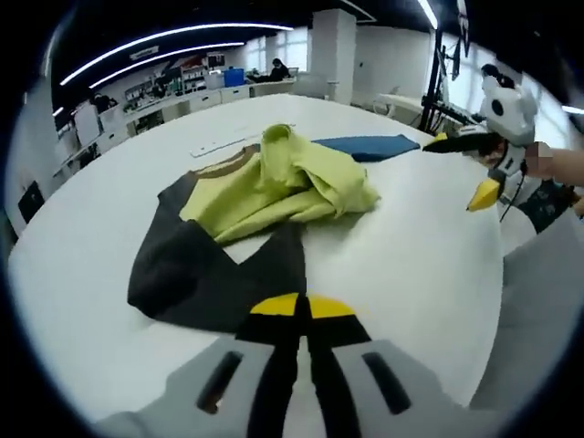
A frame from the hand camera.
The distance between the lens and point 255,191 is 23.0 centimetres.
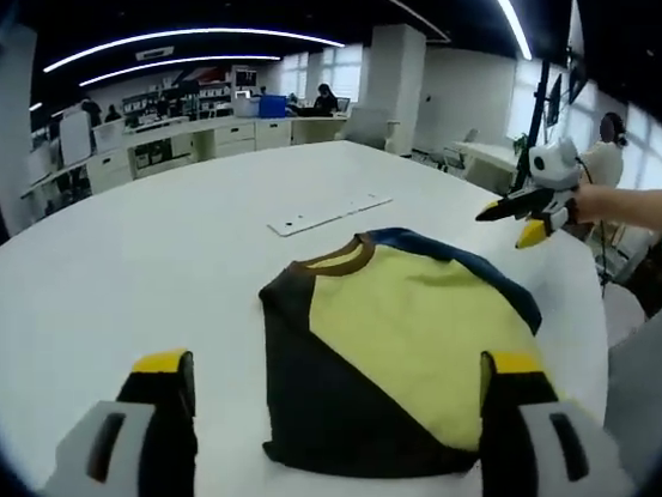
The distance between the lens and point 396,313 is 27.7 centimetres.
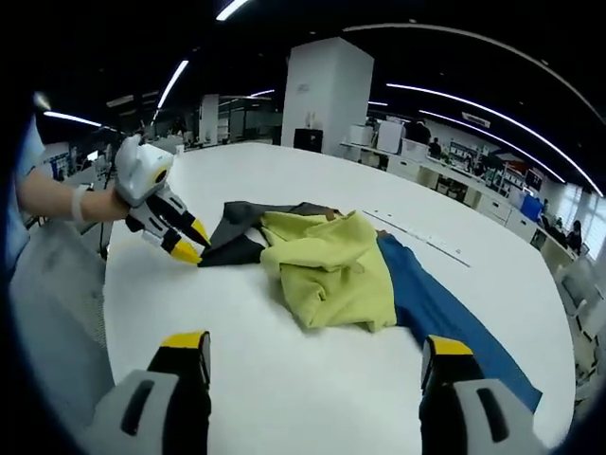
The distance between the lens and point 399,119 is 194.1 centimetres.
